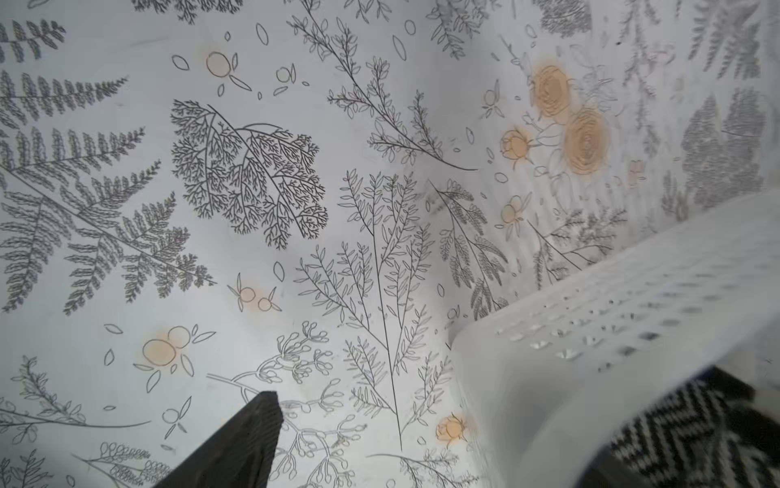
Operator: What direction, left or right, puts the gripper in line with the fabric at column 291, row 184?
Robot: Left, that's it.
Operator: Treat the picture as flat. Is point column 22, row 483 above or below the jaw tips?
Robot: In the picture, point column 22, row 483 is below the jaw tips.
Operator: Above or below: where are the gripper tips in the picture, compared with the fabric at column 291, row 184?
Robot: In the picture, the gripper tips are below the fabric at column 291, row 184.
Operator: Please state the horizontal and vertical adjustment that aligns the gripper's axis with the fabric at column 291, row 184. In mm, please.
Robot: The gripper should go 50mm left and 53mm up.
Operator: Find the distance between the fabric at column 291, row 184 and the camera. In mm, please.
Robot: Its depth is about 132mm.
